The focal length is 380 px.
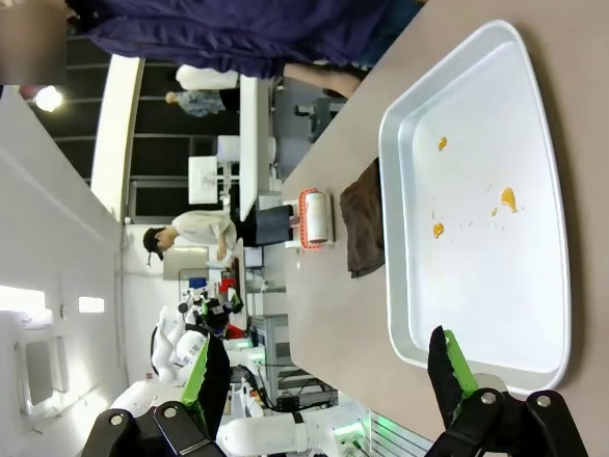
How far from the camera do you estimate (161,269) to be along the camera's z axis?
5.980 m

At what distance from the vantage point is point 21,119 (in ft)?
7.507

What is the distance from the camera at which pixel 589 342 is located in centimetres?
23.4

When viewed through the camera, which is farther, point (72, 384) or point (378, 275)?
point (72, 384)

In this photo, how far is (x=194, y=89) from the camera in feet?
16.507

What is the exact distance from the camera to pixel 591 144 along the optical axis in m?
0.237

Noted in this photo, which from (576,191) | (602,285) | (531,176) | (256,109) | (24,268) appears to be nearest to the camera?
(602,285)

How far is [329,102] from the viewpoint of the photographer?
2.442 metres

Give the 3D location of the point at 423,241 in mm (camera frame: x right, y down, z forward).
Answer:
(158, 17, 487)

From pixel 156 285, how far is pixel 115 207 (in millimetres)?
1441

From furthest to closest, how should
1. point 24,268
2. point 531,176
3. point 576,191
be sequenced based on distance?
point 24,268 → point 531,176 → point 576,191

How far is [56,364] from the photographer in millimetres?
2802

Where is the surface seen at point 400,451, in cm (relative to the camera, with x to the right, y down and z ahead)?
(22.4, 52.5, 76.8)

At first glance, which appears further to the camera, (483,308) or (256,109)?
(256,109)

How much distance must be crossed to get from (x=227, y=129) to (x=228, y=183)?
128.8 centimetres

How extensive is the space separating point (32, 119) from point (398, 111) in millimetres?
3186

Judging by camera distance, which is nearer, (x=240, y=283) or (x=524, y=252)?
(x=524, y=252)

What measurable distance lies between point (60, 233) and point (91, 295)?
46.36 inches

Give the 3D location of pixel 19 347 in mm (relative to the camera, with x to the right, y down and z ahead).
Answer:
(-2138, 884, 2165)

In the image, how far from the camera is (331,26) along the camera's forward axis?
63.0 cm

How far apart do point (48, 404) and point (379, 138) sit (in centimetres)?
341.4

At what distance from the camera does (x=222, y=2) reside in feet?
1.858

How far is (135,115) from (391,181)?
19.897 ft
